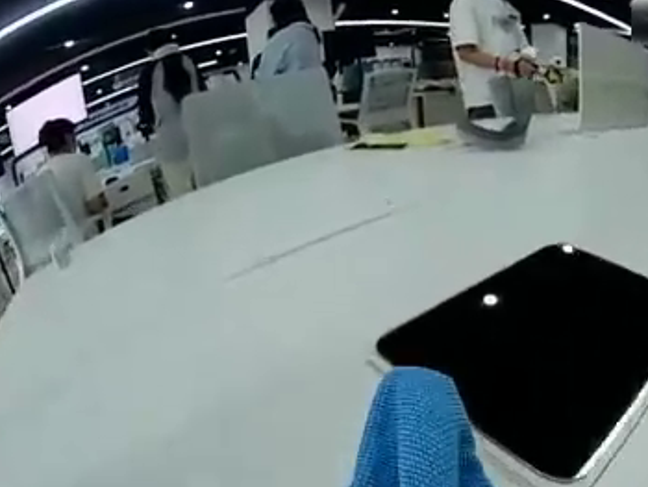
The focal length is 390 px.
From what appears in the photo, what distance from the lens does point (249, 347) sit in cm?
29.3

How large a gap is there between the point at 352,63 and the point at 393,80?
151.0 cm

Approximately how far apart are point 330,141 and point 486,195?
743mm

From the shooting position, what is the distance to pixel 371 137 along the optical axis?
104.8cm

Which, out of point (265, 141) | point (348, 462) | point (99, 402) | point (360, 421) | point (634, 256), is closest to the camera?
point (348, 462)

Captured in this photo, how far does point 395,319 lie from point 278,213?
351 mm

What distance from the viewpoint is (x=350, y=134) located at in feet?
9.00

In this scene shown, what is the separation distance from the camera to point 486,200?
49.0cm

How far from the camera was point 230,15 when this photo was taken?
541.5cm

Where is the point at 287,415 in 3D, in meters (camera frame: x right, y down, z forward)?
(-0.025, 0.101, 0.219)

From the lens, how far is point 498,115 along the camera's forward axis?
1.51 metres

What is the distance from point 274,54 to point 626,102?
1812mm

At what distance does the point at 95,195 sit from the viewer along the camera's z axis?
1853mm

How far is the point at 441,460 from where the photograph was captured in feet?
0.33

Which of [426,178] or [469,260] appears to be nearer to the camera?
[469,260]

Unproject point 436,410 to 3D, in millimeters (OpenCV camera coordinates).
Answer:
(37, 56, 120)

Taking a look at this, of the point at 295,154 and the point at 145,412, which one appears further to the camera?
the point at 295,154

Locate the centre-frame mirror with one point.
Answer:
(543, 354)
